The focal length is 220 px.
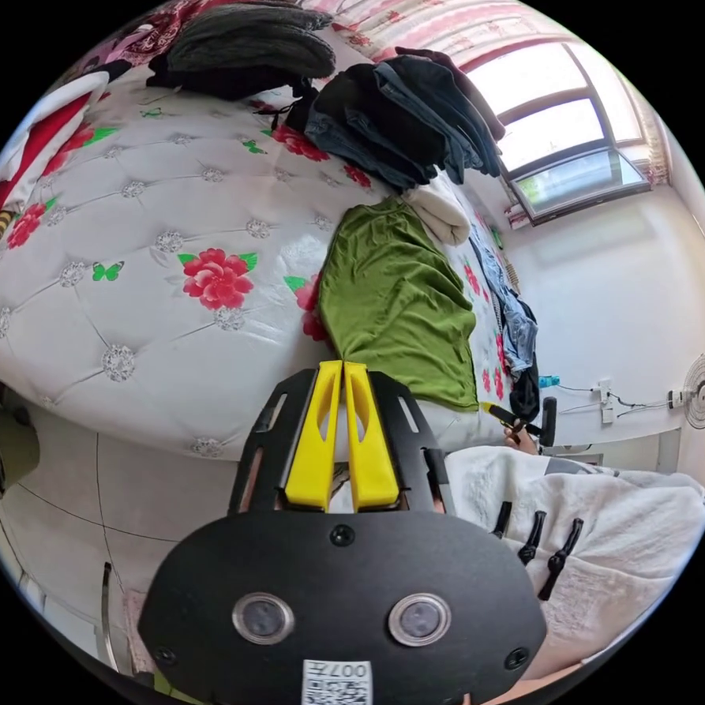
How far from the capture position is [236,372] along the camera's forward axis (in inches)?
9.54

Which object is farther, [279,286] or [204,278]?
[279,286]

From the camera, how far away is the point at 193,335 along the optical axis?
0.714 ft

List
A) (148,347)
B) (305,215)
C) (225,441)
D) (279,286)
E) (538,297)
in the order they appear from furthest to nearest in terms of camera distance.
1. (538,297)
2. (305,215)
3. (279,286)
4. (225,441)
5. (148,347)

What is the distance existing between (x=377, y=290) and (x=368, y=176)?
1.450 ft

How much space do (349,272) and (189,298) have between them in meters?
0.276

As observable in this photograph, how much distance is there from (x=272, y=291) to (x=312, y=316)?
0.070 meters

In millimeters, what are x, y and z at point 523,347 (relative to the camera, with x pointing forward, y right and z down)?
(1083, 1001, -38)

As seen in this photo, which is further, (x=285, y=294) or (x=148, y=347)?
(x=285, y=294)

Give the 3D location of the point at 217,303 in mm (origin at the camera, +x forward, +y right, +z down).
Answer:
(246, -169, -63)

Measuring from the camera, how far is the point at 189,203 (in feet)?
0.774

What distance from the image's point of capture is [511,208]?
1.734 metres

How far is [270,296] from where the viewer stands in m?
0.297

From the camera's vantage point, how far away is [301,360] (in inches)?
11.94

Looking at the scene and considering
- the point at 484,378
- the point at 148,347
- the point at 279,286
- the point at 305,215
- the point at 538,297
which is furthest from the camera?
the point at 538,297

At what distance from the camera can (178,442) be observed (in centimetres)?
19.4

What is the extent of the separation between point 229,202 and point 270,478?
397mm

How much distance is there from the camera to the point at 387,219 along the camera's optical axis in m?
0.526

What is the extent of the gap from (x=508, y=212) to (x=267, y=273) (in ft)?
9.047

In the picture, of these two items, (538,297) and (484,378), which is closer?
(484,378)

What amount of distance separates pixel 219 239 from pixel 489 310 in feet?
3.861

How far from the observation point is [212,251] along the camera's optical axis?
254 millimetres

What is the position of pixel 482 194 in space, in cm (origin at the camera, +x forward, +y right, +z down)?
(175.0, 136.2, -165.7)
